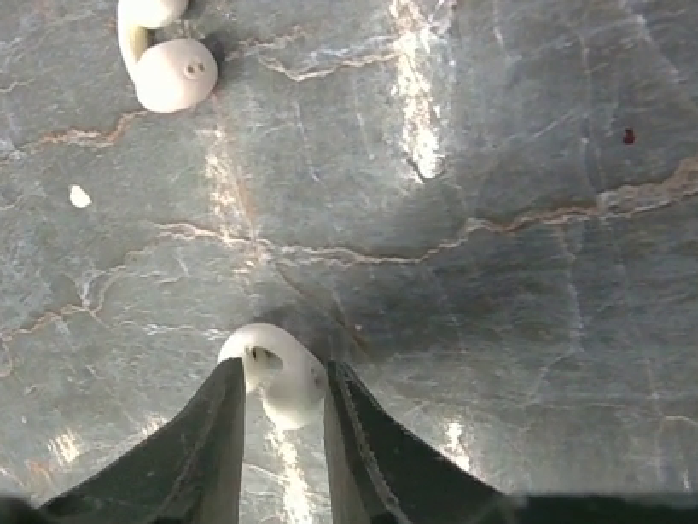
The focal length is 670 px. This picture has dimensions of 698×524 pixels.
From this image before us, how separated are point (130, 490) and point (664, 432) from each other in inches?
3.92

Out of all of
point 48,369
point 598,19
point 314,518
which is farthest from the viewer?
point 48,369

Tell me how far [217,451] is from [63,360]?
0.129 metres

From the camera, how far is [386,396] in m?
0.154

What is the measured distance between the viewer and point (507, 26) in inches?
4.35

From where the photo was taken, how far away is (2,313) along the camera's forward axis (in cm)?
21.1

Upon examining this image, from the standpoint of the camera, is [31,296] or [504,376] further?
[31,296]

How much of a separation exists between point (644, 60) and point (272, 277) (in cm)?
8.6

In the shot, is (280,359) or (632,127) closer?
(632,127)

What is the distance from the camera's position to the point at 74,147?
0.541 ft

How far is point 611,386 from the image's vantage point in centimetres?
12.9

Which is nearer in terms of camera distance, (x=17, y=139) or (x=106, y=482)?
(x=106, y=482)

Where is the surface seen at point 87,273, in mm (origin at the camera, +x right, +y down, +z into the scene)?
(-74, 3, 183)

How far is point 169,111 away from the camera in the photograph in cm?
14.7

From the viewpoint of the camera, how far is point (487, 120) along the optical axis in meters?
0.118

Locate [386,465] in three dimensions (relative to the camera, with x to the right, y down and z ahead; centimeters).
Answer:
(0.5, 2.7, 8.8)

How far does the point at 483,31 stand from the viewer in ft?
0.369

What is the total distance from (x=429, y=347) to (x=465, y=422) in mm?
19

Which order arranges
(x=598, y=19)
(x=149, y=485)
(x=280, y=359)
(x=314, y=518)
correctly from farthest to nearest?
(x=314, y=518)
(x=280, y=359)
(x=598, y=19)
(x=149, y=485)

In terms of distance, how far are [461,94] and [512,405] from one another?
64 millimetres

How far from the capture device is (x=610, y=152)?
112 millimetres

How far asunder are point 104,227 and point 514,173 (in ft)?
0.351

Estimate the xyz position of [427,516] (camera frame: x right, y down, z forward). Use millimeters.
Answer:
(8, 26, 68)
